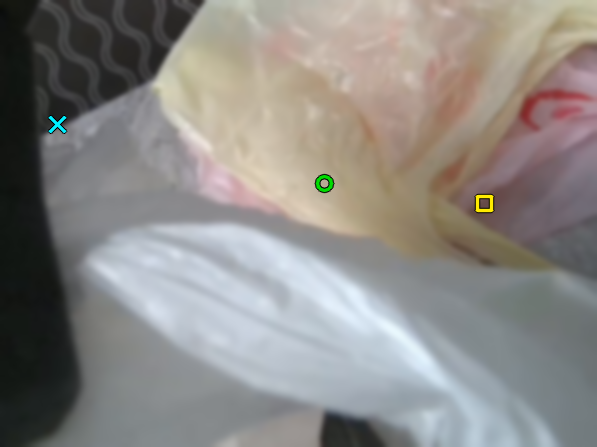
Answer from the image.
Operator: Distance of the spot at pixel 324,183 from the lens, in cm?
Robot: Approx. 33.0 cm.
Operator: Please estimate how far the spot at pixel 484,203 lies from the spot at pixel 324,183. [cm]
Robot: Approx. 10.6 cm.
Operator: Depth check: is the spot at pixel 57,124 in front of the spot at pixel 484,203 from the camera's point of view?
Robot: No.
